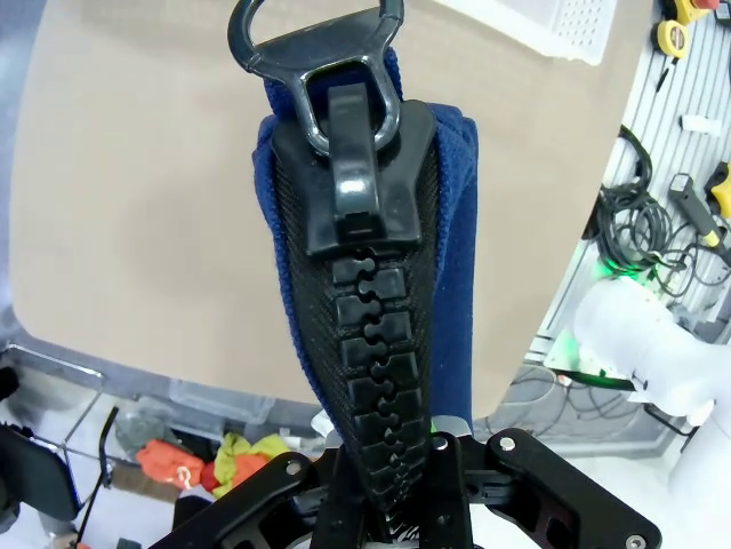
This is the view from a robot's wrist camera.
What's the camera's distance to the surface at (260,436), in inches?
60.7 inches.

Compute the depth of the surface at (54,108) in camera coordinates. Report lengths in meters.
0.275 meters.

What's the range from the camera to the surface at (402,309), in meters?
0.073 meters.

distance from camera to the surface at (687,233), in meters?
0.599 meters.

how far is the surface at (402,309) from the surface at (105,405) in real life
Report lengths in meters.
1.772 meters.

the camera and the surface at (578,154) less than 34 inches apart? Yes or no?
Yes.

